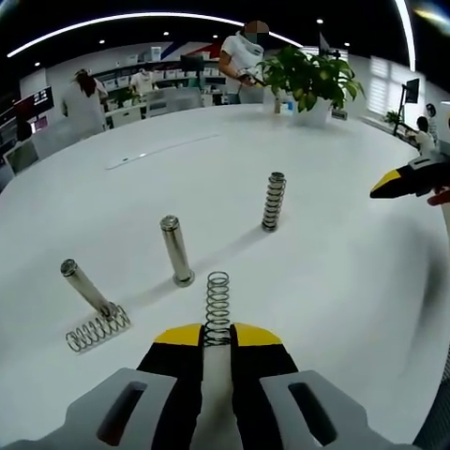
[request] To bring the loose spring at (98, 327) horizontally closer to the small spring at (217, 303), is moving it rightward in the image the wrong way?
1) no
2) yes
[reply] 1
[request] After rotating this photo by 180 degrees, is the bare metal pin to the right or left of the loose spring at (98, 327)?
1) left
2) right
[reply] 1
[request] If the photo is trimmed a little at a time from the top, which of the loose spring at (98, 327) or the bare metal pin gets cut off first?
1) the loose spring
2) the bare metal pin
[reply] 2
